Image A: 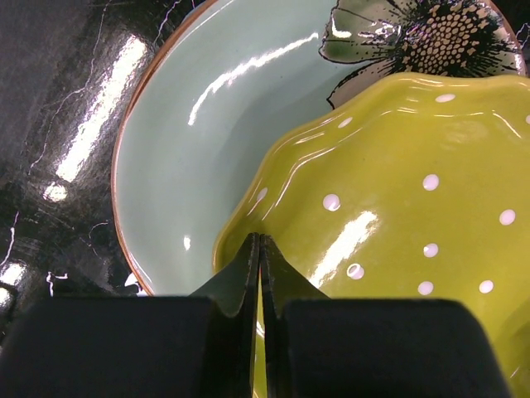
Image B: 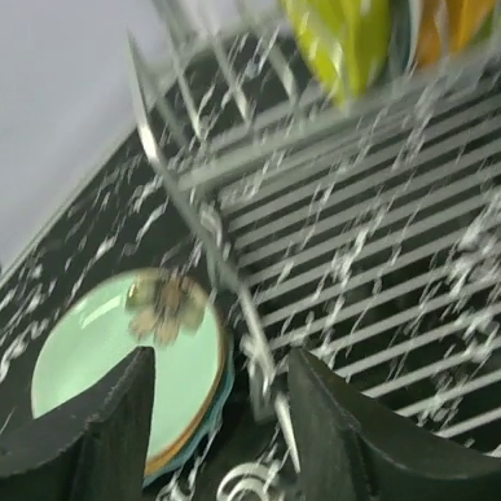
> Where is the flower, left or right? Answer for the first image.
right
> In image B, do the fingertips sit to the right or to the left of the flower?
right
